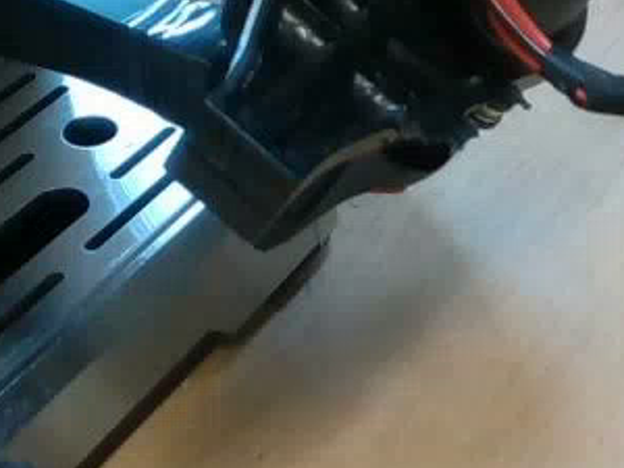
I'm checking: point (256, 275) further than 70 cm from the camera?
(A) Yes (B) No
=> (B)
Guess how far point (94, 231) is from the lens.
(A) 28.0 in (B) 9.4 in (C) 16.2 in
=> (C)
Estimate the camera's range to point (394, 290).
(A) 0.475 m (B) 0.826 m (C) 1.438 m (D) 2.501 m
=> (A)
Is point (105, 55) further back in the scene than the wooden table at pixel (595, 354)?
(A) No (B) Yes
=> (A)
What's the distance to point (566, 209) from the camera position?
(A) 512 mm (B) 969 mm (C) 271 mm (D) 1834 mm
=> (A)
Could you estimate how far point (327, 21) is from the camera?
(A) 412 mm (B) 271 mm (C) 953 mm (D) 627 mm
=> (B)
